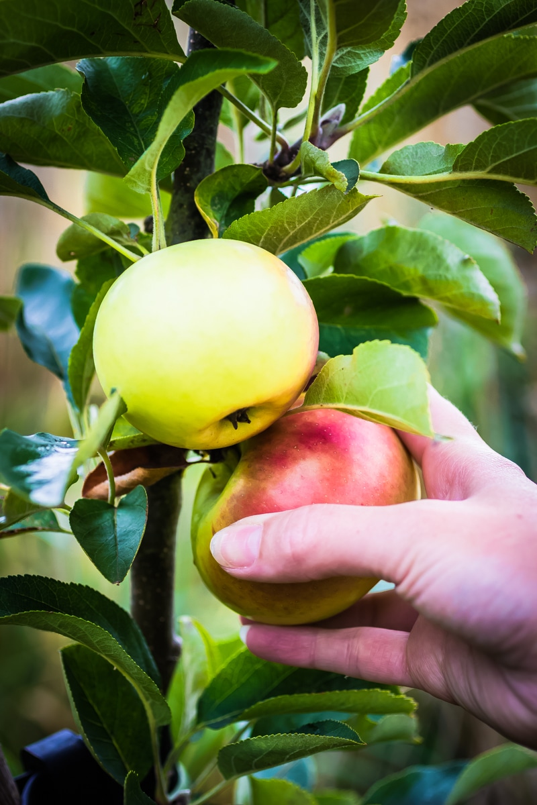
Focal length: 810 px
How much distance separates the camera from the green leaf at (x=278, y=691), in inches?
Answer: 12.0
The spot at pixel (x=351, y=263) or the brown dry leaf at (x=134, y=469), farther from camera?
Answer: spot at pixel (x=351, y=263)
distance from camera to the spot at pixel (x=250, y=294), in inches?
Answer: 7.8
